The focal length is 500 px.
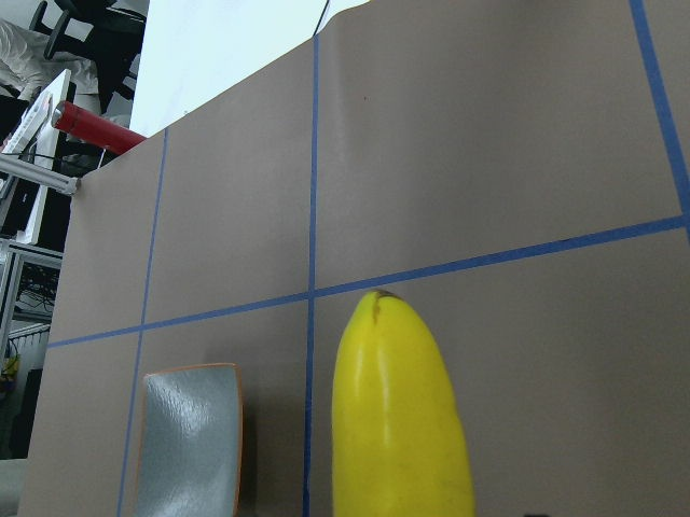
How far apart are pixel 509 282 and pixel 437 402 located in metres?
0.33

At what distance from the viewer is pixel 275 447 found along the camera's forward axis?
1.991 feet

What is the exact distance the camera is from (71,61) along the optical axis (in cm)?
238.1

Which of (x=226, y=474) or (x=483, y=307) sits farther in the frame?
(x=226, y=474)

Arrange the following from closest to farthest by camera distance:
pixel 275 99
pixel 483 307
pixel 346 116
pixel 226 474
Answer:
pixel 483 307
pixel 226 474
pixel 346 116
pixel 275 99

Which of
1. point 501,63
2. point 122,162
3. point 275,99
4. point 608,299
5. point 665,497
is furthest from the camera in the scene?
point 122,162

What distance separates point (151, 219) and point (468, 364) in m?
0.69

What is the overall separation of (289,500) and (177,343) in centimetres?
33.0

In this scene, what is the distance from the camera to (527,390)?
0.43 metres

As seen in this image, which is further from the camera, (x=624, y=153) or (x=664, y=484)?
(x=624, y=153)

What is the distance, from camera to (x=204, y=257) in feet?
2.63

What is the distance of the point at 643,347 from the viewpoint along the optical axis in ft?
1.27

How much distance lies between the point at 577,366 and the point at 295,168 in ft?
1.47

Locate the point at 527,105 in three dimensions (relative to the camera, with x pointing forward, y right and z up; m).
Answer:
(0.498, 0.183, 0.152)

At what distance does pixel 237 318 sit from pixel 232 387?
0.14m

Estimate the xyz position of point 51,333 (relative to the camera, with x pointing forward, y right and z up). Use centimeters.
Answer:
(111.4, -66.0, -17.2)

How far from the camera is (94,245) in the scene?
3.538 ft

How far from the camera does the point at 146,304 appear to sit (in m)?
0.88

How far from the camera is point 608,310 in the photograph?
0.41m

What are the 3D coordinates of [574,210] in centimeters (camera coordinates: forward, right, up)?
(44.4, 20.4, 4.1)

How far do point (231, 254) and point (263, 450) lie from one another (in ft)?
0.95

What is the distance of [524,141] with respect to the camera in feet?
1.61
